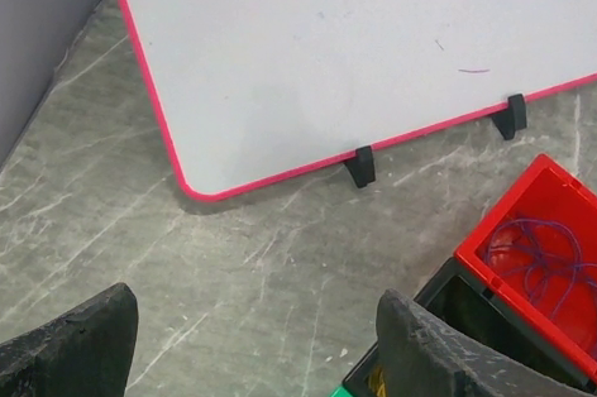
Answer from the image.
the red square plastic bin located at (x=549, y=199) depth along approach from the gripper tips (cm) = 21.2
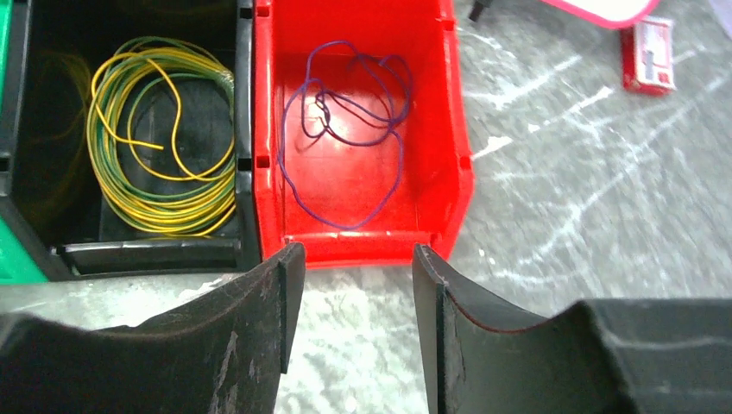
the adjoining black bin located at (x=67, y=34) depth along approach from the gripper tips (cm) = 13.7
